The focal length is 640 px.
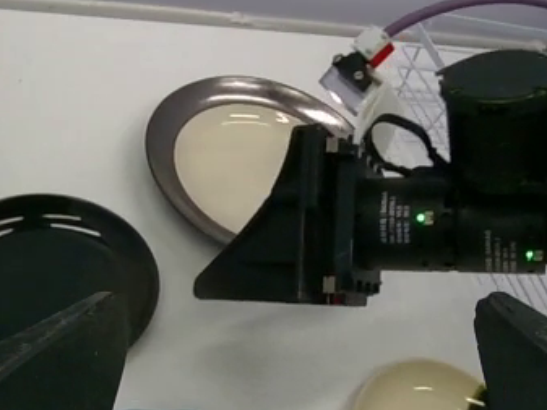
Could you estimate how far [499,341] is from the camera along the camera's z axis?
4.92 inches

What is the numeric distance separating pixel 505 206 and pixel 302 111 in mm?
333

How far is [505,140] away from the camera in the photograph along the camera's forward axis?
1.001 feet

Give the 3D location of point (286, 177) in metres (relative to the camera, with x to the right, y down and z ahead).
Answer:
(0.008, -0.015, 0.361)

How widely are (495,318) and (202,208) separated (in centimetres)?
41.9

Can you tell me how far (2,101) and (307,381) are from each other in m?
0.344

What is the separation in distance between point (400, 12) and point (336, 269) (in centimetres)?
60.3

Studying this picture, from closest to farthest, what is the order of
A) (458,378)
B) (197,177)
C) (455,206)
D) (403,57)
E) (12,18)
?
(455,206) → (458,378) → (197,177) → (12,18) → (403,57)

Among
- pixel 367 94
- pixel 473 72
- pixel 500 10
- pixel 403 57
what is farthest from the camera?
pixel 500 10

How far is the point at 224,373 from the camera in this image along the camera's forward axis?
1.492 ft

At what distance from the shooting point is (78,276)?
465 millimetres

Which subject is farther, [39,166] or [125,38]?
[125,38]

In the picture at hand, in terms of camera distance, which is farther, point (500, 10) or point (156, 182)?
point (500, 10)

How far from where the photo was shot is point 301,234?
1.150 feet

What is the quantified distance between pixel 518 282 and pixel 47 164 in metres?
0.446

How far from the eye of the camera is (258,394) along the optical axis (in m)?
0.452

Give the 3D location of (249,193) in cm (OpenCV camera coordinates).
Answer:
(-2.0, -0.9, 56.1)

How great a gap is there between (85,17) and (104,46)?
0.152 feet

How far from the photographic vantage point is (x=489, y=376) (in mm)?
133

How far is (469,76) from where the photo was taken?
309 millimetres

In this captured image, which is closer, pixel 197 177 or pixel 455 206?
pixel 455 206

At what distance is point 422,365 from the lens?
50.0 centimetres

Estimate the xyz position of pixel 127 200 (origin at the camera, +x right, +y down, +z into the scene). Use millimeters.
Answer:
(-117, -3, 526)
